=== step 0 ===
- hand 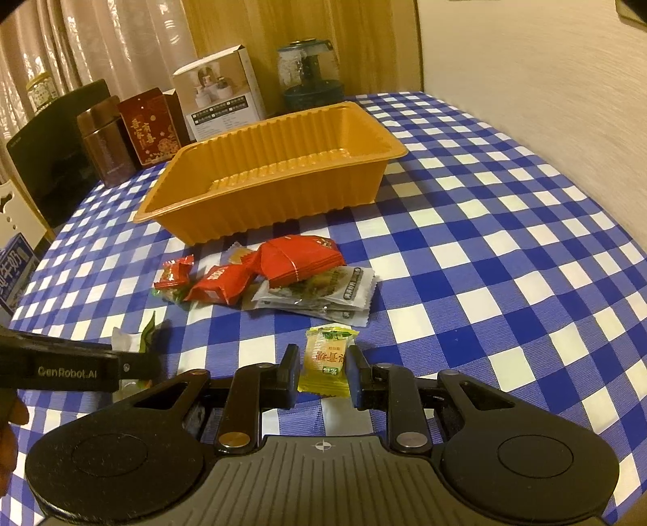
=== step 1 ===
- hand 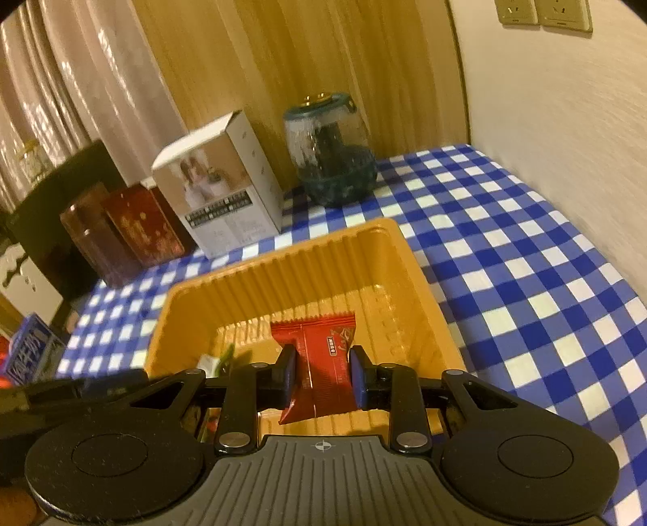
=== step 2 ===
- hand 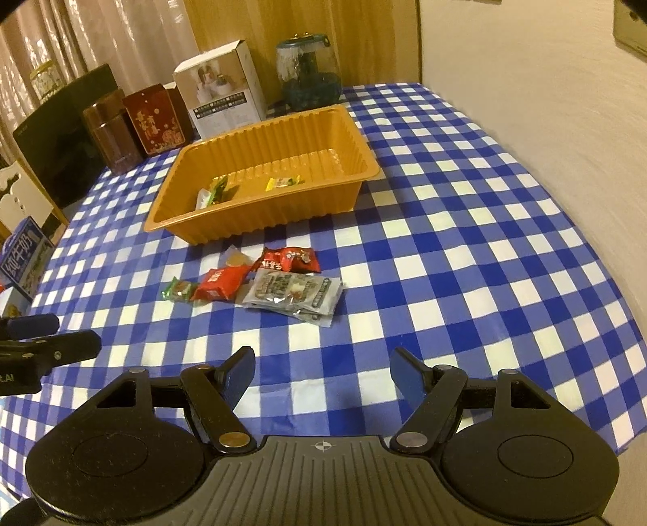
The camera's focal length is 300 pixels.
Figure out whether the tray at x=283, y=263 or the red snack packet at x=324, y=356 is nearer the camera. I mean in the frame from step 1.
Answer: red snack packet
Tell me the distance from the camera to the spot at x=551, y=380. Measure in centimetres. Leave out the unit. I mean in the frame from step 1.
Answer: 19.0
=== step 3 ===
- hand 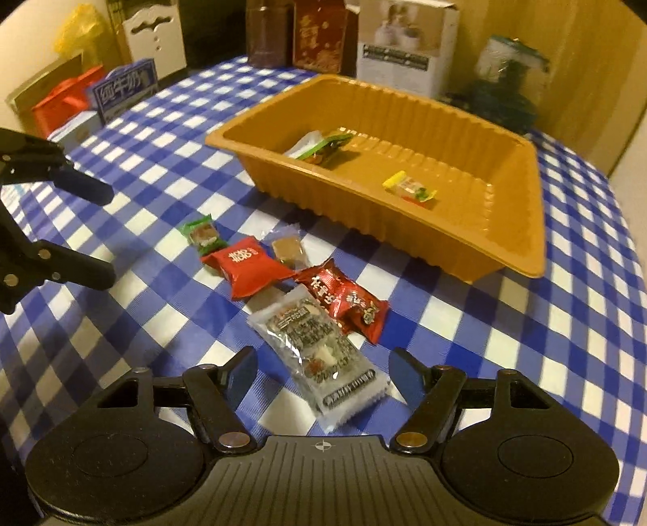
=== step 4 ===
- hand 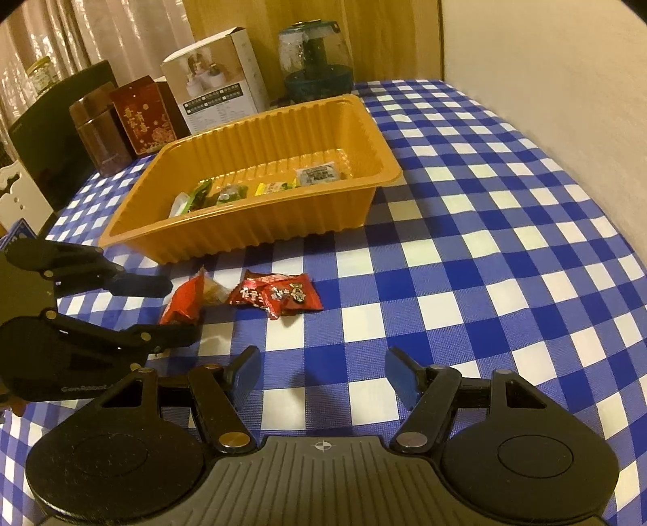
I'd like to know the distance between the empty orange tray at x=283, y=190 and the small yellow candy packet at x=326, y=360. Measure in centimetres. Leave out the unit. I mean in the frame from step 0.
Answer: 18.1
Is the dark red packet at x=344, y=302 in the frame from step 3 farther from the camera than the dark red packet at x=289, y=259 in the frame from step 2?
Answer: no
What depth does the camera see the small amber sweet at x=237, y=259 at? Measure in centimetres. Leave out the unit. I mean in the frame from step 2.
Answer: 32.0
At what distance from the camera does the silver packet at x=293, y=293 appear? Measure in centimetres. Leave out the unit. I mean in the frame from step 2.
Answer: 26.6
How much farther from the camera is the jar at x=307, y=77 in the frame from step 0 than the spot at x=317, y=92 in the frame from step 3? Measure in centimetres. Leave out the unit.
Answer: 15.9
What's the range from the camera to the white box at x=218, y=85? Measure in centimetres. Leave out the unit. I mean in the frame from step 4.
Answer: 40.4
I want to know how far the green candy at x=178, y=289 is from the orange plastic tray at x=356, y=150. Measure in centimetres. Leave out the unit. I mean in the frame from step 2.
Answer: 25.9
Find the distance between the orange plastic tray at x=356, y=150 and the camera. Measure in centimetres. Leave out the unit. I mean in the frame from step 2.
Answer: 33.2
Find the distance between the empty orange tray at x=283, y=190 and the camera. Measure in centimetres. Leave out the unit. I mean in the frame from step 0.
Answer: 26.8
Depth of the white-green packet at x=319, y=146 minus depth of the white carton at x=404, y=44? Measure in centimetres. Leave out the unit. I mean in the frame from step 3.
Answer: -6.5
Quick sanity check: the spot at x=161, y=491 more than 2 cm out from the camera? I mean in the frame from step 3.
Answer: yes
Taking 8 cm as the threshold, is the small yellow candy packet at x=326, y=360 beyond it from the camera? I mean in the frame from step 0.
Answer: yes
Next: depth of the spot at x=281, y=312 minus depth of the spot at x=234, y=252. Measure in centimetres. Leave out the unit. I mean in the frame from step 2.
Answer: -5.0
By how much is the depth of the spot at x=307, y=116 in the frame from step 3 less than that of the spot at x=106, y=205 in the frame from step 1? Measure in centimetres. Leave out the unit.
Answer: 9.9
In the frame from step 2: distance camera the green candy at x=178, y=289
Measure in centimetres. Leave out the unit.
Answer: 30.7
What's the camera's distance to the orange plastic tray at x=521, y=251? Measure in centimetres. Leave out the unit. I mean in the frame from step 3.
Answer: 17.1
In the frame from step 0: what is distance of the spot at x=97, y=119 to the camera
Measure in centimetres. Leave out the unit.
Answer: 42.9
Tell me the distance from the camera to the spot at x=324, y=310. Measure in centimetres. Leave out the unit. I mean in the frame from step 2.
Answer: 25.3
